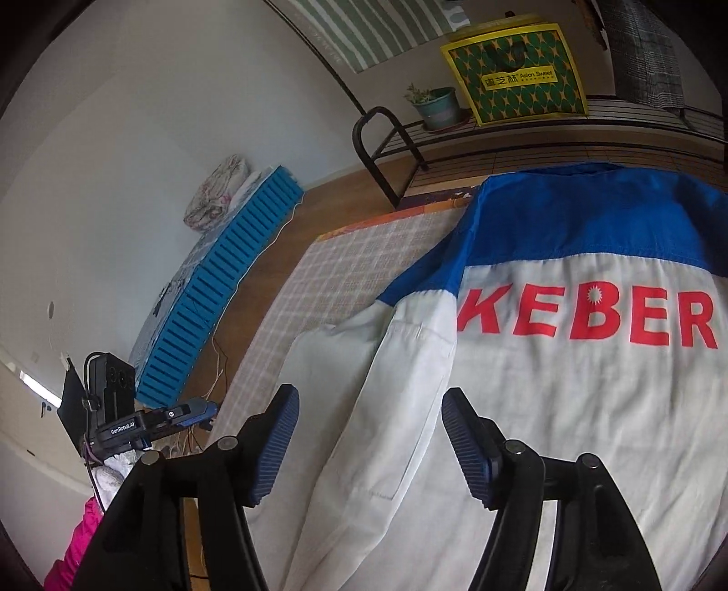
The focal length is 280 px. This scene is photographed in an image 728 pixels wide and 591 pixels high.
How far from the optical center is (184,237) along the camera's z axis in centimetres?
203.8

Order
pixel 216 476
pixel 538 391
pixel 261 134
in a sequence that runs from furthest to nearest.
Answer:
pixel 261 134 → pixel 538 391 → pixel 216 476

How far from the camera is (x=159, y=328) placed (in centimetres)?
131.1

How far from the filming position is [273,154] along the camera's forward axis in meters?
1.638

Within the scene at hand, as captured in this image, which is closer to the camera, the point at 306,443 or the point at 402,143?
the point at 306,443

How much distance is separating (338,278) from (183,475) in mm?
409

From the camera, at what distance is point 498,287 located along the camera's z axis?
0.796ft

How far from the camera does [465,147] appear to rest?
38.32 inches

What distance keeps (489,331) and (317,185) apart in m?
1.871

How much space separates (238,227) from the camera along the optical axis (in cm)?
159.1

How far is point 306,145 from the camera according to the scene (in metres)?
1.487

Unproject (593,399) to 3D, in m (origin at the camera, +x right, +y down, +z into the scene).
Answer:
(0.161, 0.059, 0.143)

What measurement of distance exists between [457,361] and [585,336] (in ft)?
0.375

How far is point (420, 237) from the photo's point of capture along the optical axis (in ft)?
1.228

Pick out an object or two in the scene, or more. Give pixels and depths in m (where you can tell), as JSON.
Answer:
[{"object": "white sleeve", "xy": [364, 387]}, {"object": "blue slatted mat", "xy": [223, 291], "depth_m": 1.573}, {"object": "yellow-green bag", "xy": [514, 73]}, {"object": "potted plant", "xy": [435, 107], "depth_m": 0.643}, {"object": "white jacket", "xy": [569, 409], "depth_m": 0.153}, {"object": "black metal rack", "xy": [396, 150], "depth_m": 0.809}]

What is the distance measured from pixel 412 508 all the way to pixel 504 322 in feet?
0.573

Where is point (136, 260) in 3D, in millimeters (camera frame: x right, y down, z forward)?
(-1936, -468, 1737)

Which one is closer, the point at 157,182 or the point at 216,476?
the point at 216,476
